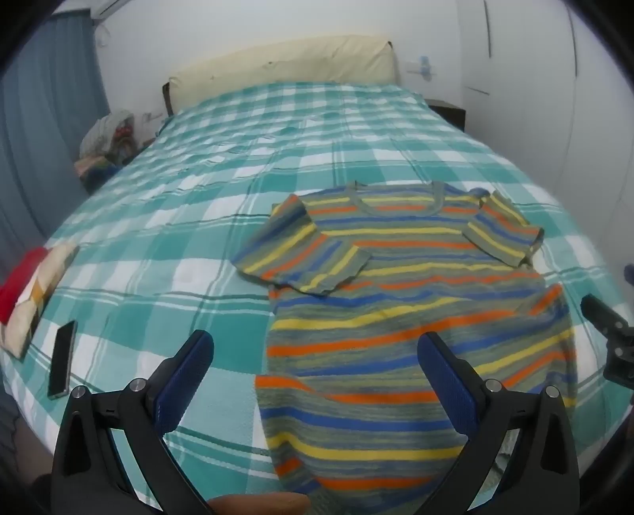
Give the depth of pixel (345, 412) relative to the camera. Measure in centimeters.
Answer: Its depth is about 15.1 cm.
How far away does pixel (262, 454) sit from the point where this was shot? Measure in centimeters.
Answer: Depth: 15.2 cm.
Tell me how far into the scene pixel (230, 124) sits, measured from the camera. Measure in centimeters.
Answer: Maybe 112.2 cm.
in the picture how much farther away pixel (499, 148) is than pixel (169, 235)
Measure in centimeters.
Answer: Pixel (499, 148) is 75.5 cm farther back.
